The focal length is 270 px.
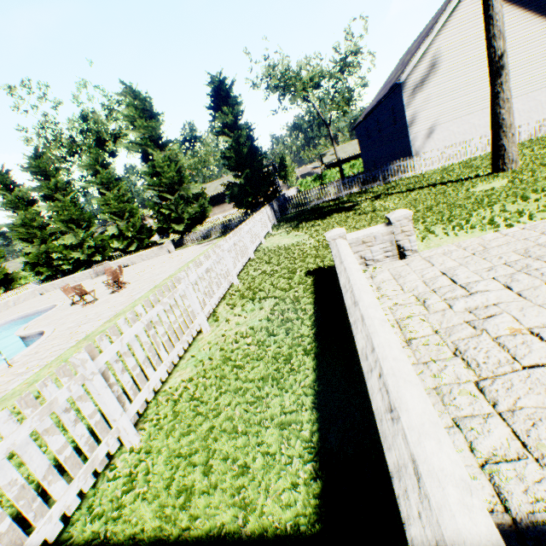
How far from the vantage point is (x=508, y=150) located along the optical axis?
33.5ft

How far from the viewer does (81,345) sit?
7.96 meters

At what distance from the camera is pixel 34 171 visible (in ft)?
78.6

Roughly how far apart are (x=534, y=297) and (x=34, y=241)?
36.5 metres

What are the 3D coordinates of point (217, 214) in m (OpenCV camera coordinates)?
(-9.31, -9.89, 46.19)

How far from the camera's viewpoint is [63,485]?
2.64 m

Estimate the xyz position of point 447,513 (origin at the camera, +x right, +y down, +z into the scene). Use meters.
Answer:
(0.74, 1.02, 1.16)

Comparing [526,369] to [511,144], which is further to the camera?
[511,144]

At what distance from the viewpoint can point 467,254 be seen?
204 inches

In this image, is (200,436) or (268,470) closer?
(268,470)

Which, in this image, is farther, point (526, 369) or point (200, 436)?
point (200, 436)

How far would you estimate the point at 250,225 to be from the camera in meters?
11.8

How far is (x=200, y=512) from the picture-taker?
236 centimetres

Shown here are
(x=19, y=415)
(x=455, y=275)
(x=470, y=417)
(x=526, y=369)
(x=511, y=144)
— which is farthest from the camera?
(x=511, y=144)

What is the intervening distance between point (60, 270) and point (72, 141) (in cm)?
1749

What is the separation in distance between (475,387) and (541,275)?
2.47 m

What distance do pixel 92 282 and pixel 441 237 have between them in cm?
2379

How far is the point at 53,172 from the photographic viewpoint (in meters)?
24.5

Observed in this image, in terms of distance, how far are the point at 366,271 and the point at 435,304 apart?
2.04 metres

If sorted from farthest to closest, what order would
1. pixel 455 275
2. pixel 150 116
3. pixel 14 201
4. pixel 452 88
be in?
pixel 14 201 > pixel 150 116 > pixel 452 88 > pixel 455 275

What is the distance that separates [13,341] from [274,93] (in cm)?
3887

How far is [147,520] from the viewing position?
246 centimetres

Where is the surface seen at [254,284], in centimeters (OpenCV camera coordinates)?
(-53, 33, 790)
